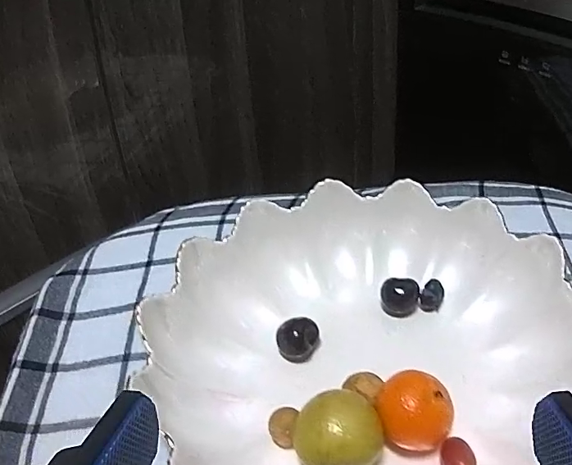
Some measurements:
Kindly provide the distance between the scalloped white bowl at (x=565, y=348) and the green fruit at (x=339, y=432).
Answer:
15.6cm.
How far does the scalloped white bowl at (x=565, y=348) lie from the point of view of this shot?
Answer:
27.6cm.
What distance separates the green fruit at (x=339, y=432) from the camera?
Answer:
24.0cm.
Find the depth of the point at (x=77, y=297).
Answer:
40.9cm.
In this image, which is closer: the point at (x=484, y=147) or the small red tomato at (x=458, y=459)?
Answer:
The small red tomato at (x=458, y=459).
